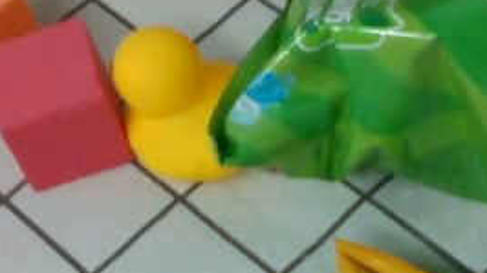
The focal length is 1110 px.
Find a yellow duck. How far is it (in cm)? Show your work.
Position in the image: (171, 88)
Endpoints: (174, 30), (174, 178)
Size in the image = 178 − 30 = 148 px
Actual size ≈ 4.6 cm
Depth = focal length × actual size ÷ size in the image = 1110 × 4.6 ÷ 148 = 34.5 cm
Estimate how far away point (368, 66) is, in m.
0.289
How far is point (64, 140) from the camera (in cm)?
35.5
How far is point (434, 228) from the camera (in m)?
0.342
